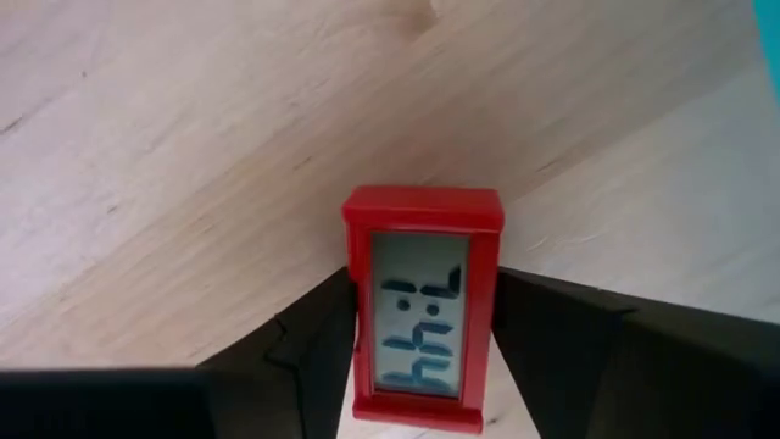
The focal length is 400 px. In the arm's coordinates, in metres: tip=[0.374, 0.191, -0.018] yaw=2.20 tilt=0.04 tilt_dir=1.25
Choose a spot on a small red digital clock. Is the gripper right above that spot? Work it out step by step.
Small red digital clock: at (423, 320)
Going straight down, the gripper lands at: (426, 285)
Gap right in the image ≈ -0.003 m
Gap up in the image ≈ 0.000 m
Image right, in the arm's axes = (cos(yaw), sin(yaw)) = (cos(2.20), sin(2.20)) = (-0.589, 0.808)
Image up, in the arm's axes = (-sin(yaw), cos(yaw)) = (-0.808, -0.589)
Move = gap right × image right + gap up × image up = -0.003 × (-0.589, 0.808) + 0.000 × (-0.808, -0.589) = (0.002, -0.002) m
Target = tip + move = (0.374, 0.191) + (0.002, -0.002) = (0.376, 0.189) m
Length of the move = √(0.002² + (-0.002)²) = 0.003 m
Lined up (within 0.02 m)? 0.003 < 0.02, so yes
